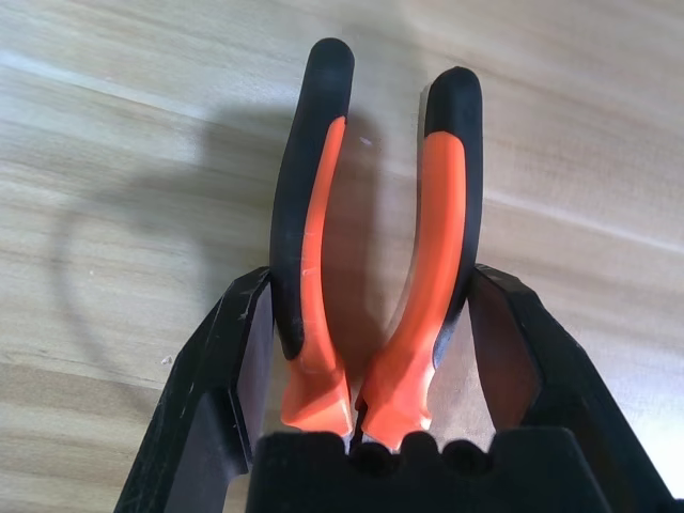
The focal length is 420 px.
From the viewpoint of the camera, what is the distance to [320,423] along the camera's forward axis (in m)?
0.117

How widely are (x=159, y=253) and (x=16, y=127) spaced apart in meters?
0.049

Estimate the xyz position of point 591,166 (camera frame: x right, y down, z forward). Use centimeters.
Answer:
(8.2, -2.8, 13.5)

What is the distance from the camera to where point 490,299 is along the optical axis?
10.6cm

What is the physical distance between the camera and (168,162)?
0.118 meters

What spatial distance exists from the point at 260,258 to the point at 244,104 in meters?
0.044

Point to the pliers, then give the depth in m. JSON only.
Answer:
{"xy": [437, 246], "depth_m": 0.110}

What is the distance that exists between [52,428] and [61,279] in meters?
0.045

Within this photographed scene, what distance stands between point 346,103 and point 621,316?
119mm

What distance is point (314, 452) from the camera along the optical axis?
0.060m

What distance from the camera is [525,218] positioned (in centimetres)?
13.5

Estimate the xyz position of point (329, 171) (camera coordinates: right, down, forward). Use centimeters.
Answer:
(-0.2, -2.1, 11.0)

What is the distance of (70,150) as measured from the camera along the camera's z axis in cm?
11.4

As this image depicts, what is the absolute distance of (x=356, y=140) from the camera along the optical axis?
12.4 centimetres

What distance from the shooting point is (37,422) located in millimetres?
123
